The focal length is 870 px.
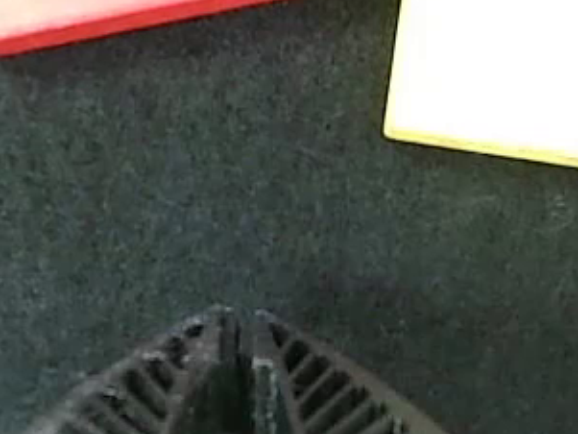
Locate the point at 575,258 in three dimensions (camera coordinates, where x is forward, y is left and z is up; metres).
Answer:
(0.142, -0.047, -0.007)

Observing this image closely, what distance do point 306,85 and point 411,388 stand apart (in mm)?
52

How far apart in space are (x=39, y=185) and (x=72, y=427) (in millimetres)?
54

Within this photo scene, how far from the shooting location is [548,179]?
14.3 centimetres

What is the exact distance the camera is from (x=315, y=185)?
0.143 meters

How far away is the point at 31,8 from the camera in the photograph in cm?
13.8

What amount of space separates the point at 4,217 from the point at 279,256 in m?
0.045

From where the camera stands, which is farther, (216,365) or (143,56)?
(143,56)

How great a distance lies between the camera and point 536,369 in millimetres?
141

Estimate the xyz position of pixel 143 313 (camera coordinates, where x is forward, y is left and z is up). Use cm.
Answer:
(14.1, 2.4, -1.6)

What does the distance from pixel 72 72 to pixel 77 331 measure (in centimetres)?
4.2

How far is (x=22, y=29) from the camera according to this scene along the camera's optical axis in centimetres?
13.8

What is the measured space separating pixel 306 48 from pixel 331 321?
0.045m

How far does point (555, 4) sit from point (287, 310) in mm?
66

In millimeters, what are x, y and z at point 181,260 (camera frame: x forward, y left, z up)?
(142, 18, -7)

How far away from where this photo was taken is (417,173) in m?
0.143

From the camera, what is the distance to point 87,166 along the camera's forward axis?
143mm

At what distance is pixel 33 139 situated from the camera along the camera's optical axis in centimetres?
14.3

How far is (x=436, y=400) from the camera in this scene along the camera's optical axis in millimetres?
141

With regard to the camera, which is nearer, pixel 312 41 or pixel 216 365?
pixel 216 365
